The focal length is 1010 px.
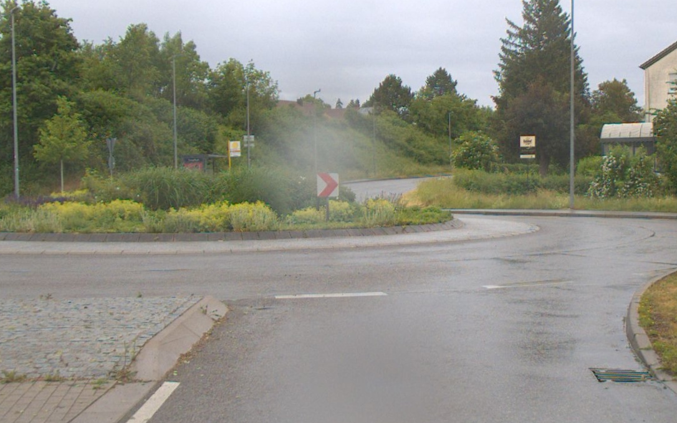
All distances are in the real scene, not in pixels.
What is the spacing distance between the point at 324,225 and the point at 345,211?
2013mm

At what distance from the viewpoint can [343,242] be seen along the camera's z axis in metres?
19.9

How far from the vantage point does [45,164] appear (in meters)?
58.1

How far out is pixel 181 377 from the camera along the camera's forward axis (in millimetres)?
8014

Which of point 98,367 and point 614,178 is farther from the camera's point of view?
point 614,178

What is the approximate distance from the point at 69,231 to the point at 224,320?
11579 millimetres

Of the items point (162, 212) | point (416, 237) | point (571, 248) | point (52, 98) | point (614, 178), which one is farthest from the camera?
point (52, 98)

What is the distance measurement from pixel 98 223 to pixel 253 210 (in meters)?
3.32

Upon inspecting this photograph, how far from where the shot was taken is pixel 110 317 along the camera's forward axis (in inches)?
397

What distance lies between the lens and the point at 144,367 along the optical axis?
26.5 ft

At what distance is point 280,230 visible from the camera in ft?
69.5

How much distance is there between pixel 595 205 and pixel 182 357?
3207 cm

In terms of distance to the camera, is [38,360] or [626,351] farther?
[626,351]

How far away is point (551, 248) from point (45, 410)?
536 inches

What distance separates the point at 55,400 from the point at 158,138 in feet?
195

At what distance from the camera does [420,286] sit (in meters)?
13.6

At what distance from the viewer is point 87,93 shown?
70825 millimetres

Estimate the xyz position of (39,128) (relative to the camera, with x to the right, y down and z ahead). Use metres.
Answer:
(-17.11, -4.58, 58.85)

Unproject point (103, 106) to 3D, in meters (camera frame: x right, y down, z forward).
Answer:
(-14.57, -6.26, 63.67)

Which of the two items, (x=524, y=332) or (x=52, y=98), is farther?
(x=52, y=98)

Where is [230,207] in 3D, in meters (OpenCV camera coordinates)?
(-2.36, -0.09, 22.20)

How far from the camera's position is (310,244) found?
1944cm

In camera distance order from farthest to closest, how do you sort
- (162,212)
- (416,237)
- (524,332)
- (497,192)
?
1. (497,192)
2. (162,212)
3. (416,237)
4. (524,332)
